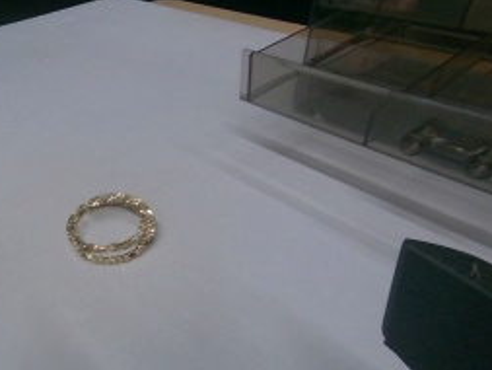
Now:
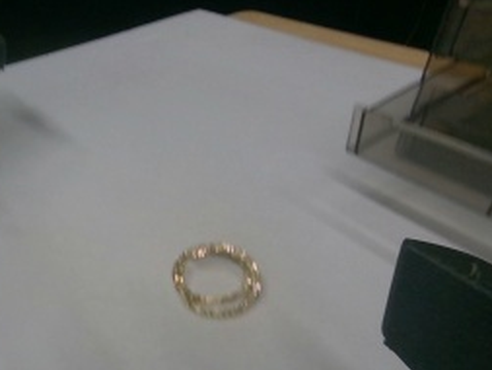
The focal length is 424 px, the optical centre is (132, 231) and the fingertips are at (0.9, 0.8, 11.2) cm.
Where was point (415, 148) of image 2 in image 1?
[310, 98]
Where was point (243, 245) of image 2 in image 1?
[138, 195]
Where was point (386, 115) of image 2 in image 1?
[275, 57]
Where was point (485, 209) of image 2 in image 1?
[361, 139]
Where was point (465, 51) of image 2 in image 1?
[345, 2]
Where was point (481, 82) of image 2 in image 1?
[364, 40]
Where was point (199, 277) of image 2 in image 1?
[93, 227]
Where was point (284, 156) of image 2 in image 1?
[186, 115]
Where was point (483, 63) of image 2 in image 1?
[363, 18]
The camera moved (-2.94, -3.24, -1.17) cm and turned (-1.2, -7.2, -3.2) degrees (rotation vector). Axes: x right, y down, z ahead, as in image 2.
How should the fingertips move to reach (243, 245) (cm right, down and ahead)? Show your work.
In image 1: (138, 195)
Lens distortion: small
With the camera's turn undone = (138, 195) rotated by (1.2, 7.2, 3.2) degrees = (194, 188)
Parallax in y = 188 - 245 = -57 px
Pixels from centre = 188 - 231 = -43 px
Depth = (focal length * move down - pixels from centre * move ahead) / parallax = (424 * (-3.24) - (-43) * (-1.17)) / (-57) = (-1373.76 - 50.31) / (-57) = -1424.07 / (-57) = 25.0 cm
Right of the camera = (x - centre x) * depth / focal length = (243 - 132) * 25.0 / 424 = 6.5 cm
Down from the camera = (y - centre y) * depth / focal length = (245 - 231) * 25.0 / 424 = 0.8 cm
Offset = (right, down, depth) - fingertips = (6.5, 0.8, 25.0) - (0.9, 0.8, 11.2) = (5.6, 0.0, 13.8) cm
Would closing now pinch that exact spot? no
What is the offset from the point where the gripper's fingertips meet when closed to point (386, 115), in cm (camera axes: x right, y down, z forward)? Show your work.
In image 1: (275, 57)
Lens distortion: small
With the camera's turn undone = (275, 57) rotated by (1.2, 7.2, 3.2) degrees = (350, 47)
Parallax in y = 47 - 115 = -68 px
Pixels from centre = 47 - 231 = -184 px
Depth = (focal length * move down - pixels from centre * move ahead) / parallax = (424 * (-3.24) - (-184) * (-1.17)) / (-68) = (-1373.76 - 215.28) / (-68) = -1589.04 / (-68) = 23.4 cm
Right of the camera = (x - centre x) * depth / focal length = (386 - 132) * 23.4 / 424 = 14.0 cm
Down from the camera = (y - centre y) * depth / focal length = (115 - 231) * 23.4 / 424 = -6.4 cm
Offset = (right, down, depth) - fingertips = (14.0, -6.4, 23.4) - (0.9, 0.8, 11.2) = (13.1, -7.2, 12.2) cm
Would closing now pinch that exact spot? no
